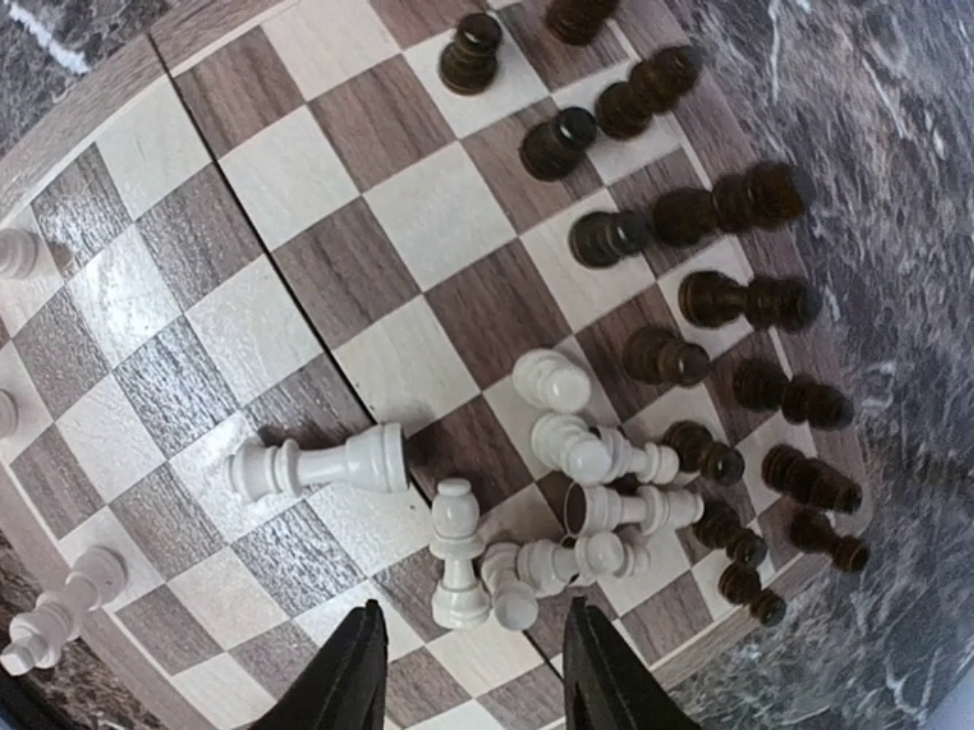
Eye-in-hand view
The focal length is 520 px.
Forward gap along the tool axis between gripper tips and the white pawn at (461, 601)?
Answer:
Around 0.030 m
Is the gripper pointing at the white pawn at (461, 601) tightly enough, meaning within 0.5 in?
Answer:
No
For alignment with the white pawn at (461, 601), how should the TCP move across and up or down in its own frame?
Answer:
Left: 0.003 m / down: 0.028 m
